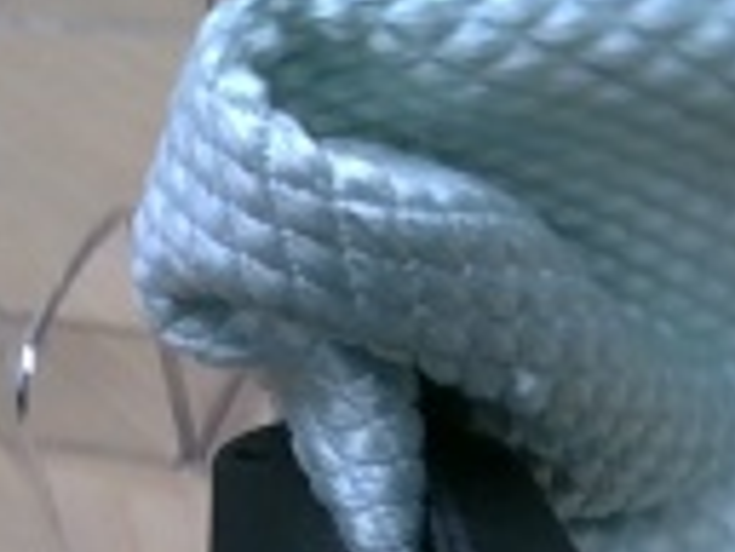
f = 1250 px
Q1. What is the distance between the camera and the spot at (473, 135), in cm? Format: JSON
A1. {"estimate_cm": 9.0}

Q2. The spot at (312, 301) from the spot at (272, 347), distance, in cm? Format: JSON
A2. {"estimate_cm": 0.6}

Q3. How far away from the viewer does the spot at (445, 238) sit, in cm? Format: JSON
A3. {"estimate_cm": 8.4}

